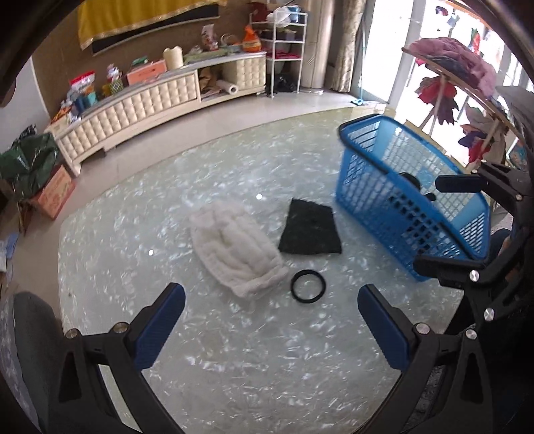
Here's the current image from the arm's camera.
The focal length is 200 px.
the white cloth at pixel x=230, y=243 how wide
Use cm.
Approximately 9.0 cm.
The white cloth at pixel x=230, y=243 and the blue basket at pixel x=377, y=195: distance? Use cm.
Approximately 20.2 cm.
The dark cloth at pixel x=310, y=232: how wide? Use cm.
Approximately 7.8 cm.
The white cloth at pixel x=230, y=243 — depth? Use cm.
Approximately 26.1 cm.
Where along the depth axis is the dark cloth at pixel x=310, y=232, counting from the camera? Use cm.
Approximately 28.9 cm.
